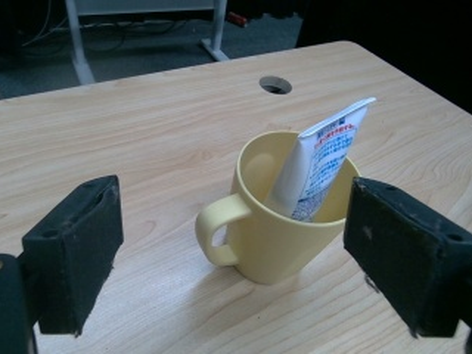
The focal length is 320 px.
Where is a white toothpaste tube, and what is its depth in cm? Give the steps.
Pixel: (314, 160)
Endpoints: (286, 216), (339, 112)
Apparent span = sqrt((339 - 286)^2 + (216 - 112)^2) = 117 px
Physical span ≈ 6.7 cm
Distance from the camera = focal length * physical span / apparent span = 320 * 6.7 / 117 = 18.3 cm
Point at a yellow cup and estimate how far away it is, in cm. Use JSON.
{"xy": [273, 242], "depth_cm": 20.8}
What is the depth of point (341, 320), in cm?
25.3
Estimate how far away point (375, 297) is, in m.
0.269
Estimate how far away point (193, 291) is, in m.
0.256
